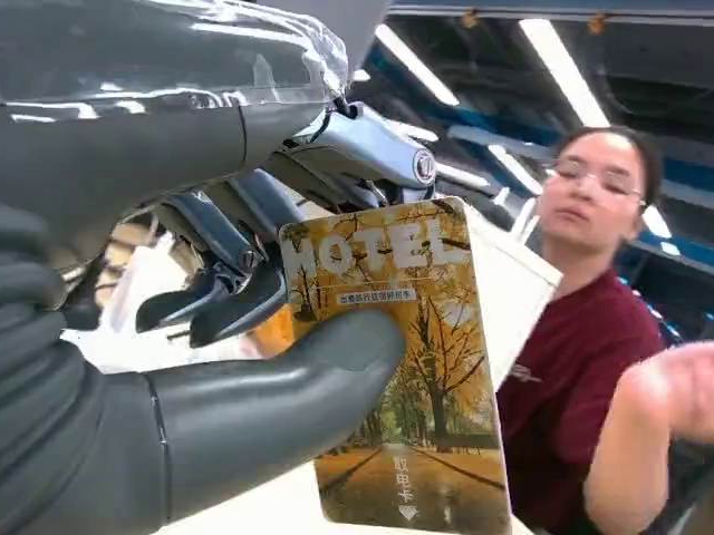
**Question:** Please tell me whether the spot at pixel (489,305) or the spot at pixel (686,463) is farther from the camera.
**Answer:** spot at pixel (686,463)

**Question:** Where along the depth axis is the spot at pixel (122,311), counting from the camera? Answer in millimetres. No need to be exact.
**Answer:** 442

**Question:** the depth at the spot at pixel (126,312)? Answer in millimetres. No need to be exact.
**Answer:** 442

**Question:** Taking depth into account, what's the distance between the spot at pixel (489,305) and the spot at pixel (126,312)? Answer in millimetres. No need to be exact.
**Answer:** 340

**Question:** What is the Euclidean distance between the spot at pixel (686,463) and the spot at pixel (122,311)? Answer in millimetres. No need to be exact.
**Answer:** 790

